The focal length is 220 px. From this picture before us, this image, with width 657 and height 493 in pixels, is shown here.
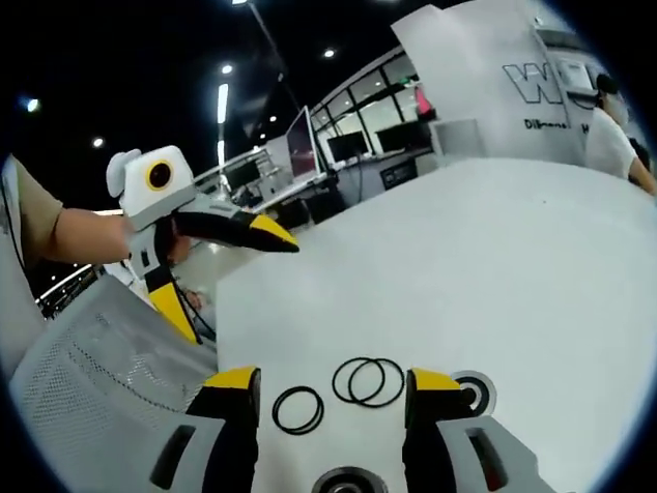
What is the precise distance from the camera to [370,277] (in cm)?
28.1

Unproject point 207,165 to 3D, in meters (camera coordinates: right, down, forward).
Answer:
(-2.582, -1.793, 3.993)

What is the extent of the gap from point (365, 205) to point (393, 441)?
0.57m

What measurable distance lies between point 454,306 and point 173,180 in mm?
291

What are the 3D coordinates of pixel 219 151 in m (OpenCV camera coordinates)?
(-2.201, -1.958, 3.770)

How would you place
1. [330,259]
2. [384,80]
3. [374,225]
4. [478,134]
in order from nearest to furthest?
[330,259], [374,225], [478,134], [384,80]

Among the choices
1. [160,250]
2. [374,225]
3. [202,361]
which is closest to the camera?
[160,250]

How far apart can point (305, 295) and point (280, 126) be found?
15.730 feet

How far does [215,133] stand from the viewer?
3.23m

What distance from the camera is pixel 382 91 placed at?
2.75m

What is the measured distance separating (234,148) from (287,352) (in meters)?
4.85

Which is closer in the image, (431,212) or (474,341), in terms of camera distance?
(474,341)

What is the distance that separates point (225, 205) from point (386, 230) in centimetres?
29.1

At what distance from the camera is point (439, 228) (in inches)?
13.12

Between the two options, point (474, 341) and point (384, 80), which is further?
point (384, 80)

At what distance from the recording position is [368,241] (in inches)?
15.03

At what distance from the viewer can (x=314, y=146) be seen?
62.7cm

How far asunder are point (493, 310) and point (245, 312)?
32.4 centimetres

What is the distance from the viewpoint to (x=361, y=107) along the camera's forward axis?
3228 millimetres

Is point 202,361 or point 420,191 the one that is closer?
point 202,361

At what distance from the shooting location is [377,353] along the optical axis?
0.17 metres

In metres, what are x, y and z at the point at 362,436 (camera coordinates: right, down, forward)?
(0.023, 0.126, 0.105)

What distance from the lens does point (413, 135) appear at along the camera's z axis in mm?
2454
